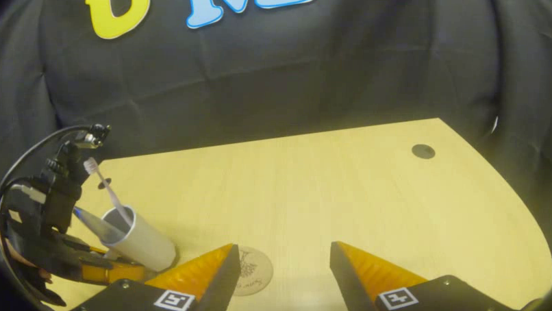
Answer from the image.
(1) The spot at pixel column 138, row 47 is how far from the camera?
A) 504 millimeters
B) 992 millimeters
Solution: A)
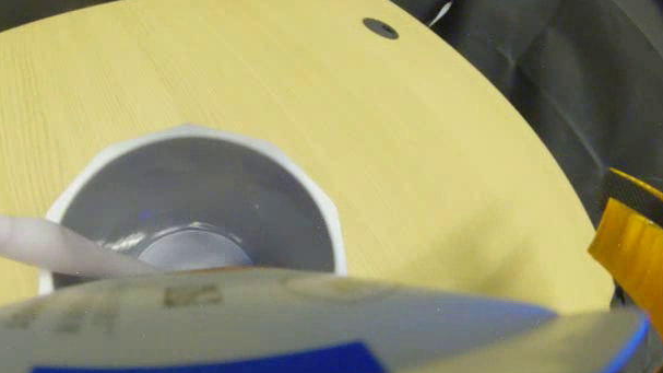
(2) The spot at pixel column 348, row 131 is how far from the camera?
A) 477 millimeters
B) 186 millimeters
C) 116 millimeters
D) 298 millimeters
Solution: D)
